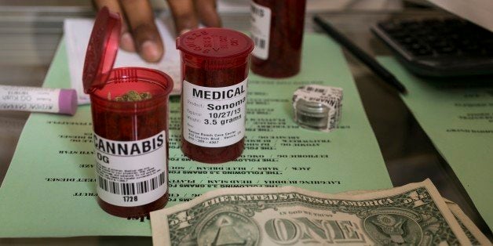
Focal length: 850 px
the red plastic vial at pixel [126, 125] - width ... 37 millimeters
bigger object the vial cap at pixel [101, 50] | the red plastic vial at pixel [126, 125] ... the red plastic vial
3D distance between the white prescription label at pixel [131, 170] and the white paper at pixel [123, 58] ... 199 millimeters
